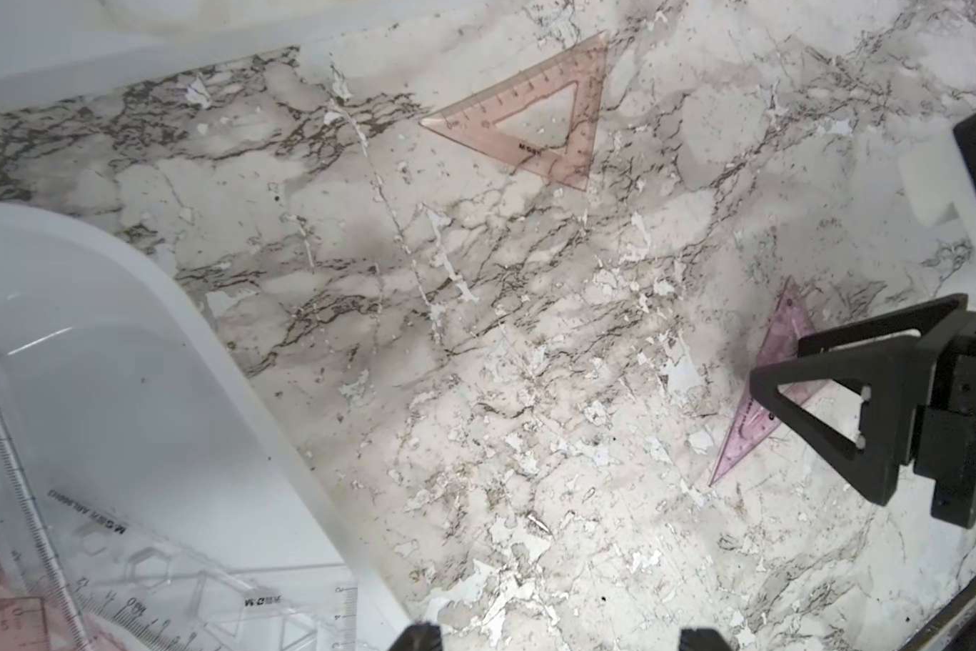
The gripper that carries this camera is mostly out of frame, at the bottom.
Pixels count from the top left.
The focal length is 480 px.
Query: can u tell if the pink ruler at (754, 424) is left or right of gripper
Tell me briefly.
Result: Right, judging by the image.
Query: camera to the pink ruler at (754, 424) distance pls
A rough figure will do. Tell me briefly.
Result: Looks like 283 millimeters.
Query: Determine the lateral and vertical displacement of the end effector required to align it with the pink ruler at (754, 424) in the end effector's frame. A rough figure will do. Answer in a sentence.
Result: The gripper should go 116 millimeters to the right and 63 millimeters down.
